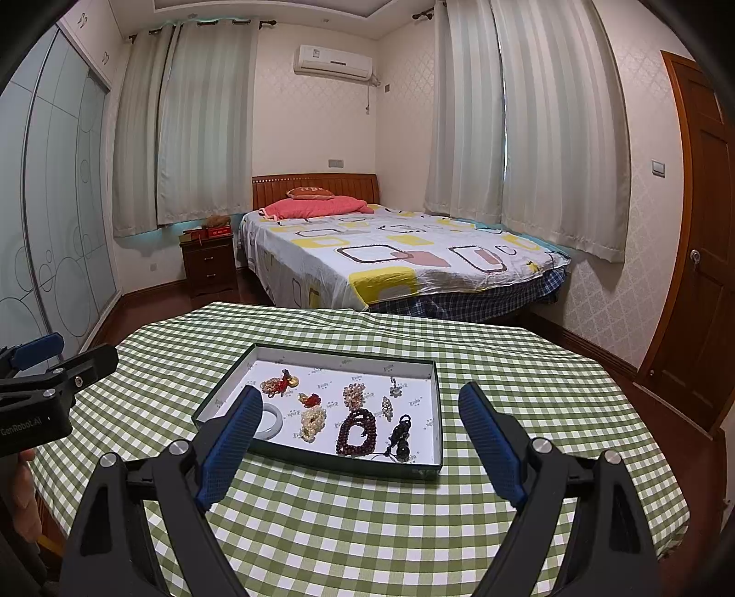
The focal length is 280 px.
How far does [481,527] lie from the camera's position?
216 mm

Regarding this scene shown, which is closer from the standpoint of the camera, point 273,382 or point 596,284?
point 273,382

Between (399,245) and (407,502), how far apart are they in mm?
993

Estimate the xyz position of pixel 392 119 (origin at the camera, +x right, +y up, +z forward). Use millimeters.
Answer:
(354, 2019, 2388)

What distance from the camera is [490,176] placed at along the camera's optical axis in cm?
157.7

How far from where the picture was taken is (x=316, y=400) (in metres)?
0.404

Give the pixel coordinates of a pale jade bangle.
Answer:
[272,420]

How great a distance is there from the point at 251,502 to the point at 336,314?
50.1 cm

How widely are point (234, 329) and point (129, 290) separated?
2.357 m

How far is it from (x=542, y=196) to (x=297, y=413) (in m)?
1.718

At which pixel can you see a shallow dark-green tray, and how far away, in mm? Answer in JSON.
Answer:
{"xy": [416, 471], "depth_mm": 275}

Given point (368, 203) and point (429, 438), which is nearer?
point (429, 438)

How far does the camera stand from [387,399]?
41.4 cm

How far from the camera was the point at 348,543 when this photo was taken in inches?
8.43

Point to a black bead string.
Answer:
(401,436)

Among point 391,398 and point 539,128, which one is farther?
point 539,128

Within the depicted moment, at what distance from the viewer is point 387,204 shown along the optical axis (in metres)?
2.819

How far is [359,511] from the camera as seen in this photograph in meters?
0.250

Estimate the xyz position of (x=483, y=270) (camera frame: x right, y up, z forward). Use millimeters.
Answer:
(494, 176, 1026)

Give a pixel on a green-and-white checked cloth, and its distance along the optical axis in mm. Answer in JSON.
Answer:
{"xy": [368, 528], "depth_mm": 231}

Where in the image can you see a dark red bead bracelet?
[356, 432]

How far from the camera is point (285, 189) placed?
2.432 metres
